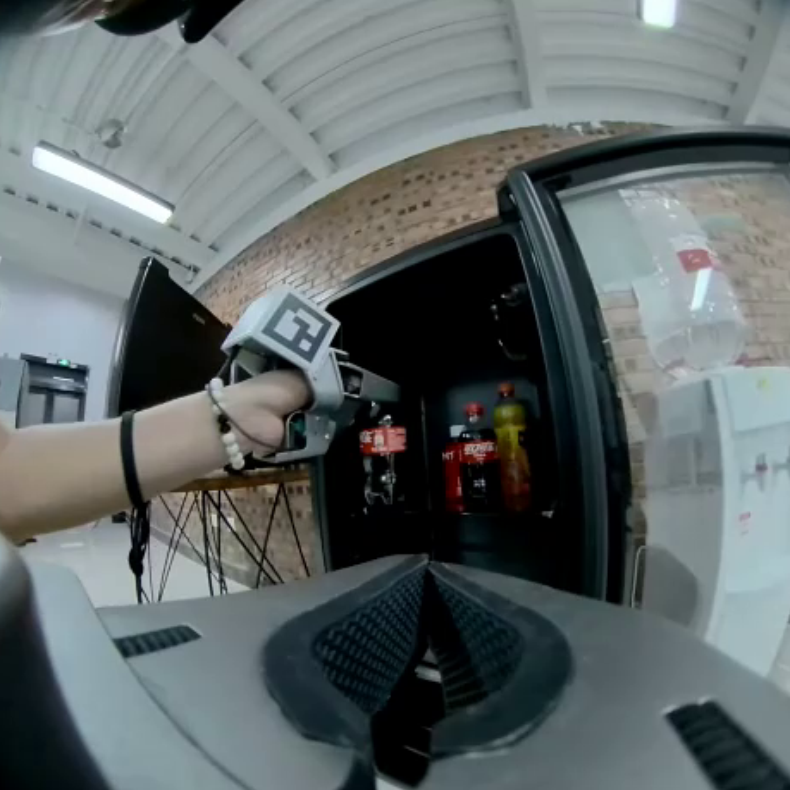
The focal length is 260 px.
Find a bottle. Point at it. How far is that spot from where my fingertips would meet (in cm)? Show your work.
Where the fingertips would meet: at (416, 550), depth ~ 10.7 cm
Bottle: at (479, 463), depth ~ 41.7 cm
Ahead = object depth - fingertip depth = 41.7 - 10.7 = 31.0 cm
Right of the fingertips ~ 8.3 cm
Down from the fingertips ~ 0.4 cm
Total distance = sqrt(ahead**2 + right**2 + down**2) = sqrt(31.0**2 + 8.3**2 + 0.4**2) = 32.1 cm
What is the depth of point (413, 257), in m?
0.348
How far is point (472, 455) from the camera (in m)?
0.425
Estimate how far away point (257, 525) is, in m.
1.383
